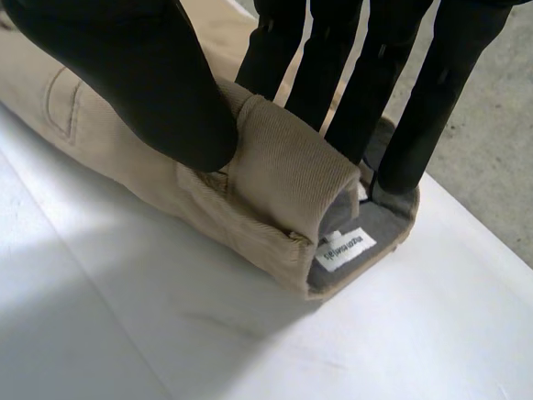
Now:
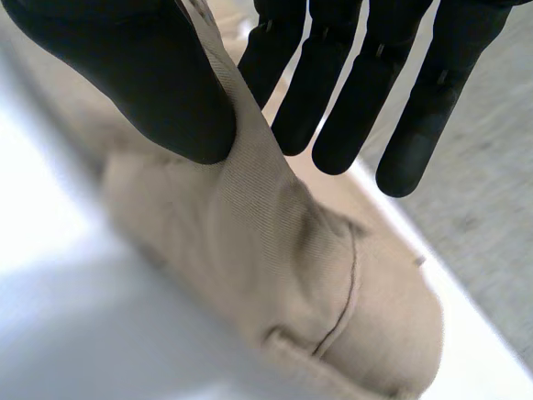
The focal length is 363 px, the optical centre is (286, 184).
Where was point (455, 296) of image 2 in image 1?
[446, 202]
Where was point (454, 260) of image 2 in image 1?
[440, 169]
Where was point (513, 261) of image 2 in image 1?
[497, 159]
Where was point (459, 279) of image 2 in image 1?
[447, 187]
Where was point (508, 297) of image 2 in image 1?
[497, 195]
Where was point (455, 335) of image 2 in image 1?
[450, 235]
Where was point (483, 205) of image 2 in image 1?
[463, 109]
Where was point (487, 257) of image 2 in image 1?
[472, 159]
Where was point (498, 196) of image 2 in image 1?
[476, 96]
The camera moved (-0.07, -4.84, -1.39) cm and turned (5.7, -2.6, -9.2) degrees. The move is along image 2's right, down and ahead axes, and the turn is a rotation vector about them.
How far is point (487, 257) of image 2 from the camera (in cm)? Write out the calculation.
In image 1: (472, 159)
Lens distortion: small
With the camera's turn undone = (472, 159) rotated by (-5.7, 2.6, 9.2) degrees = (492, 227)
Shift in y = 227 − 257 = -30 px
Pixels from centre = 227 − 184 = 43 px
Depth = (focal length × move down − pixels from centre × move ahead) ÷ shift = (363 × (-4.84) − 43 × (-1.39)) ÷ (-30) = (-1756.92 − (-59.77)) ÷ (-30) = -1697.15 ÷ (-30) = 56.6 cm
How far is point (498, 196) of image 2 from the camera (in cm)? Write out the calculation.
In image 1: (476, 96)
Lens distortion: small
With the camera's turn undone = (476, 96) rotated by (-5.7, 2.6, 9.2) degrees = (503, 164)
Shift in y = 164 − 196 = -32 px
Pixels from centre = 164 − 184 = -20 px
Depth = (focal length × move down − pixels from centre × move ahead) ÷ shift = (363 × (-4.84) − (-20) × (-1.39)) ÷ (-32) = (-1756.92 − 27.8) ÷ (-32) = -1784.72 ÷ (-32) = 55.8 cm
